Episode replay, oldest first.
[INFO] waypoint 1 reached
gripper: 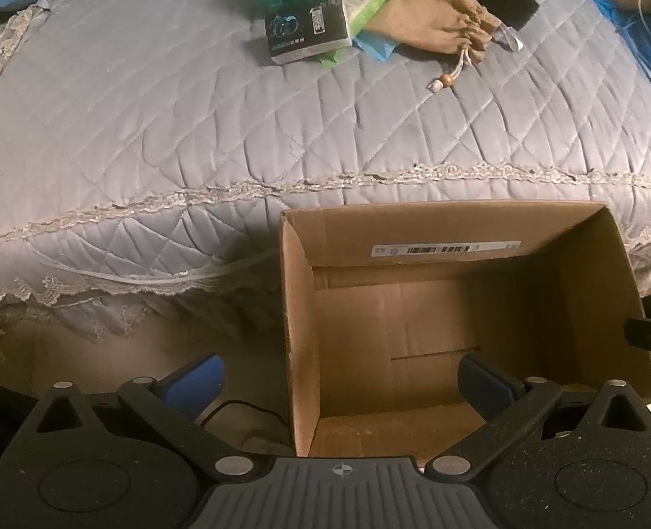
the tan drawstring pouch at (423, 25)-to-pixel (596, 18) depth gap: 10.3 cm
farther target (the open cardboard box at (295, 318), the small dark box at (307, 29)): the small dark box
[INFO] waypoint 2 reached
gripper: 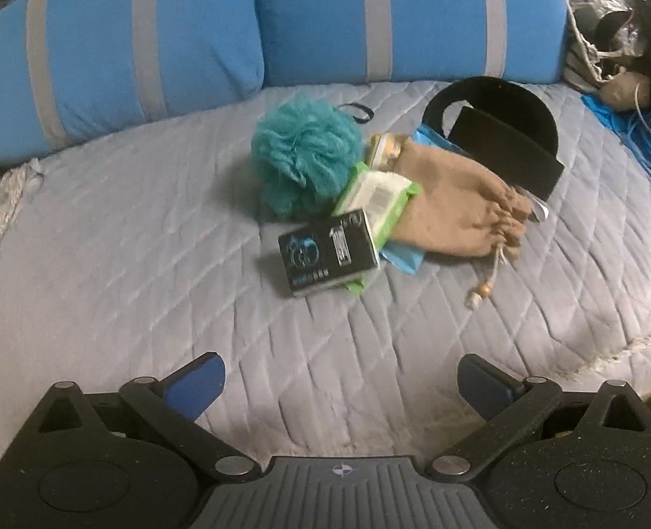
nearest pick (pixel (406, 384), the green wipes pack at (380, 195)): pixel (406, 384)
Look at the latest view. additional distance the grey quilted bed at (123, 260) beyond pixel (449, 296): 5.8 cm
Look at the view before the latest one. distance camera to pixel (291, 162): 27.7 cm
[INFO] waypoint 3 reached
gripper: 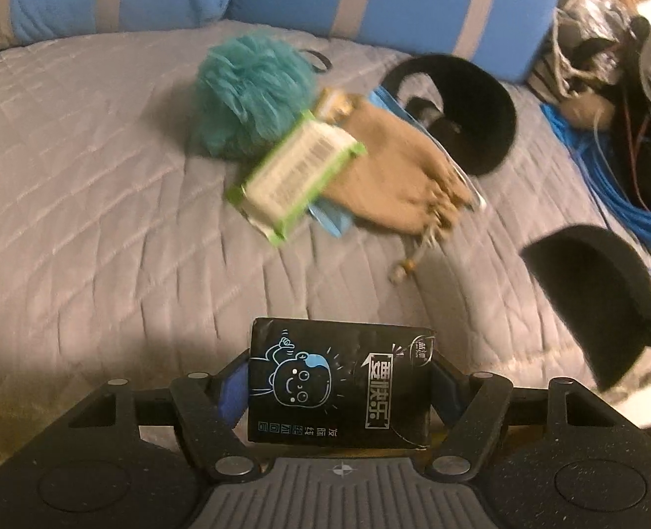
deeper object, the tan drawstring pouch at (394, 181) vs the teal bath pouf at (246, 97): the tan drawstring pouch
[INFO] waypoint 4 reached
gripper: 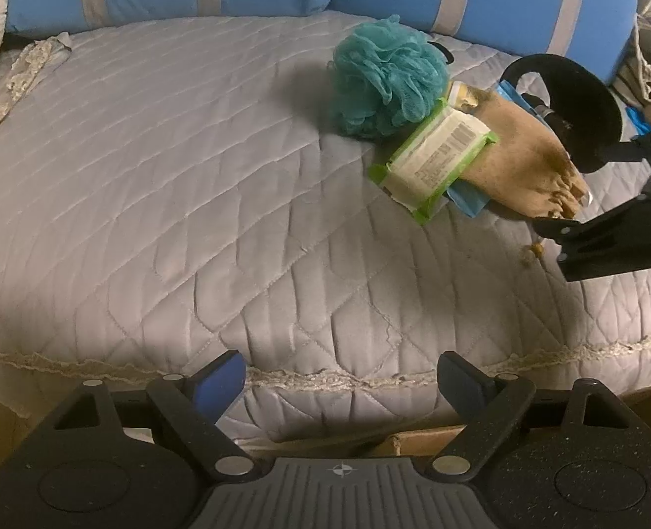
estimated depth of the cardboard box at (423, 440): 18.8 cm
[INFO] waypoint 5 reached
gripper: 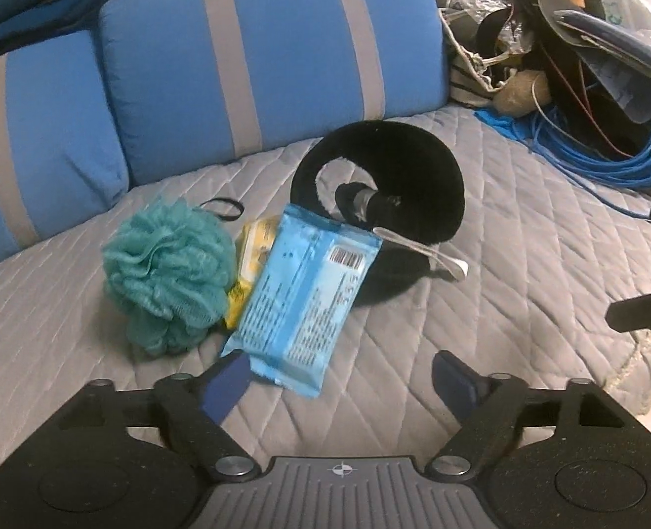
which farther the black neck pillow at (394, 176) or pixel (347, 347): the black neck pillow at (394, 176)
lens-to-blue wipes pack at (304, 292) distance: 26.3 cm
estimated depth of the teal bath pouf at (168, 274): 23.5 cm
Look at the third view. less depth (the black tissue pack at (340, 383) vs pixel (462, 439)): pixel (462, 439)
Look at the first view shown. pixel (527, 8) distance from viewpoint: 27.0 cm
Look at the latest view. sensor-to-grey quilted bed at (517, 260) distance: 32.1 cm
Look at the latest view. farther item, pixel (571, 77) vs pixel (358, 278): pixel (571, 77)
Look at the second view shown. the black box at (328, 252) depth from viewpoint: 28.4 cm
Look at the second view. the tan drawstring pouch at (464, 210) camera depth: 30.8 cm
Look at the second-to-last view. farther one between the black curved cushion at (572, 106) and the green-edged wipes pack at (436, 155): the black curved cushion
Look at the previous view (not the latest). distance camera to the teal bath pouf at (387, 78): 26.9 cm
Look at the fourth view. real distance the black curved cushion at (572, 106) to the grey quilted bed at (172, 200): 43.1 cm
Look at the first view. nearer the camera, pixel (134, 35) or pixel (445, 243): pixel (445, 243)
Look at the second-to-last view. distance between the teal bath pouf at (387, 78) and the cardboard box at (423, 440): 26.6 cm
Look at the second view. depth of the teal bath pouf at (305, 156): 30.5 cm
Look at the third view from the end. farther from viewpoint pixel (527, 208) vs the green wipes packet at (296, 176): pixel (527, 208)
